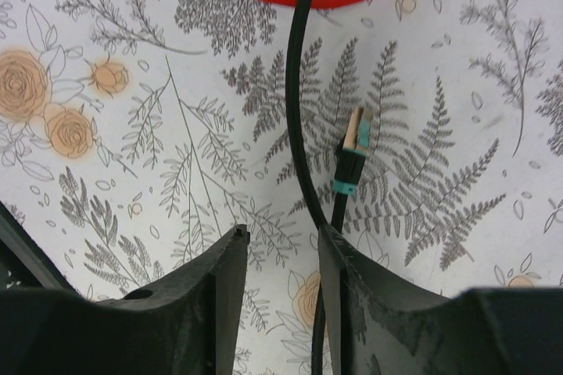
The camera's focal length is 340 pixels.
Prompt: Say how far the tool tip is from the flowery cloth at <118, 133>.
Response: 111 millimetres

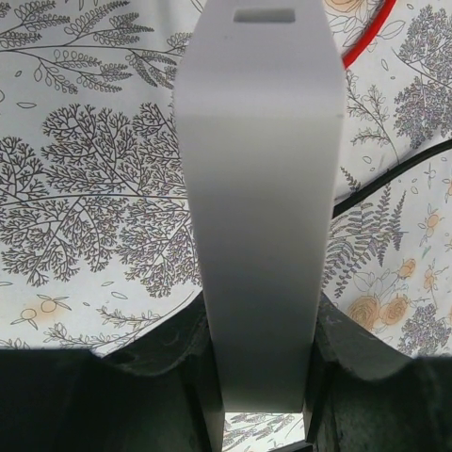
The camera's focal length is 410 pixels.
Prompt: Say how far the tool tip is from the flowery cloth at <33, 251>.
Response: 111 millimetres

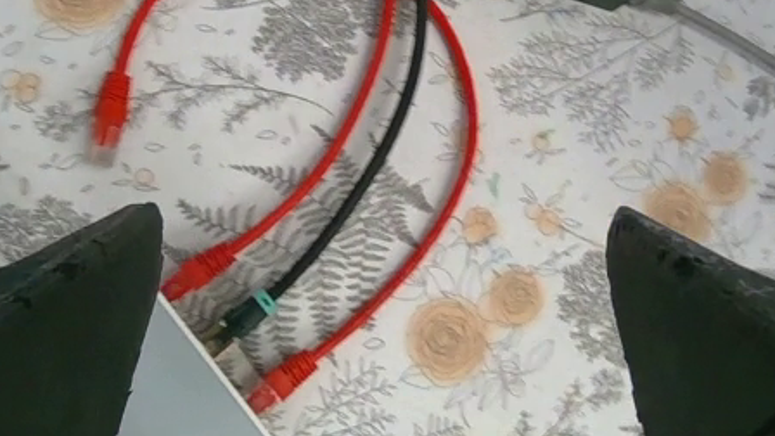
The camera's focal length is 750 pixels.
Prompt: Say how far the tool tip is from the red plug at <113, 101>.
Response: 213 millimetres

